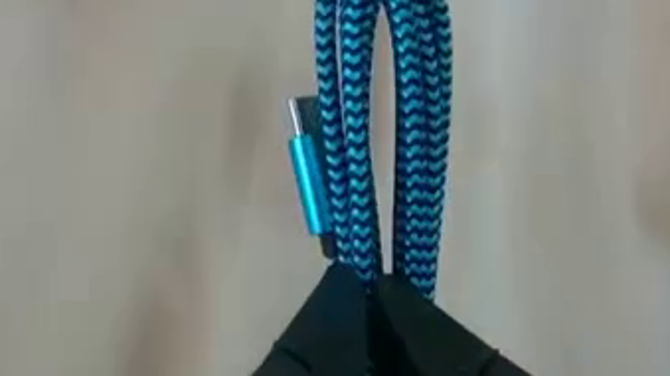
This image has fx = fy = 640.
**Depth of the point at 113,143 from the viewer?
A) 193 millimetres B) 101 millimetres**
A

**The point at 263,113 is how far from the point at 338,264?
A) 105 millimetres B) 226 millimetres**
A

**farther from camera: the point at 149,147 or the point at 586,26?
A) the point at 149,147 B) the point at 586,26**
B

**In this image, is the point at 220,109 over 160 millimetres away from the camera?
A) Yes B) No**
A

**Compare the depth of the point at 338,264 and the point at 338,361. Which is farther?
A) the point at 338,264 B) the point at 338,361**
A

